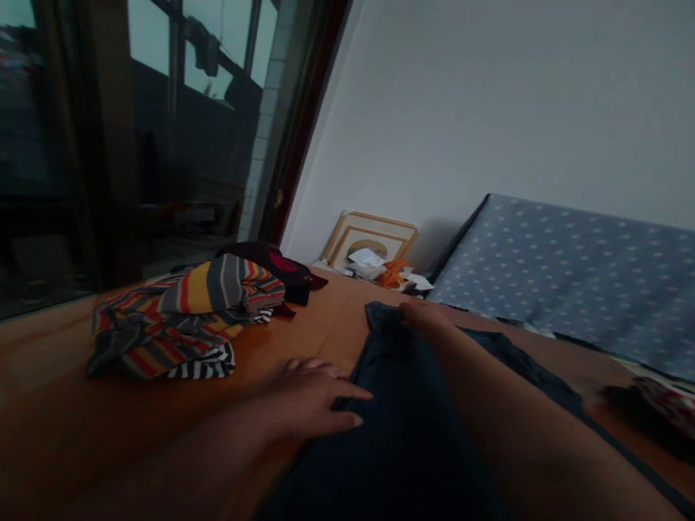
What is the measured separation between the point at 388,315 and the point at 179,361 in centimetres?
46.8

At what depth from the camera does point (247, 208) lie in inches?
53.07

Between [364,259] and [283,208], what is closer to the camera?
[283,208]

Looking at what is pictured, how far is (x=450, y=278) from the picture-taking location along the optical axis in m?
1.327

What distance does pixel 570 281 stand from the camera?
4.278 ft

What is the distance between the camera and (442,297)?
1.366 meters

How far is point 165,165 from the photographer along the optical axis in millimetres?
1535

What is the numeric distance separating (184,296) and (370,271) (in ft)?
3.766

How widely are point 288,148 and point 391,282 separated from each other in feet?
3.448

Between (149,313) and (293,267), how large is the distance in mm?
338

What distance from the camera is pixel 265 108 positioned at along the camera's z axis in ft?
3.672

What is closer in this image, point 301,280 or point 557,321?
point 301,280

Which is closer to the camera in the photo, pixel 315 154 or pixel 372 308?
pixel 372 308

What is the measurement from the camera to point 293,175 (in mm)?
1220

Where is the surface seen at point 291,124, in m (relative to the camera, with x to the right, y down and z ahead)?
(-0.274, -0.878, 1.124)

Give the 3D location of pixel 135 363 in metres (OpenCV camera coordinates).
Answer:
(-0.254, 0.166, 0.232)

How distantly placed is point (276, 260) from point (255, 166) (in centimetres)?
105.7

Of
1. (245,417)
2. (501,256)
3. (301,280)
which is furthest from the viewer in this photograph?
(501,256)

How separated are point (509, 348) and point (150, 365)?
0.738 meters

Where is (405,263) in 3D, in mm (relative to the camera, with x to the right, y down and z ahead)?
(328, 25, 1429)

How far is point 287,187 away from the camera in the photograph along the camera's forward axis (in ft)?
4.055

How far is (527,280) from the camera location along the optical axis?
130.8cm

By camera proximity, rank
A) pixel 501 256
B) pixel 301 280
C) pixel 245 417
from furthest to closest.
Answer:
pixel 501 256
pixel 301 280
pixel 245 417
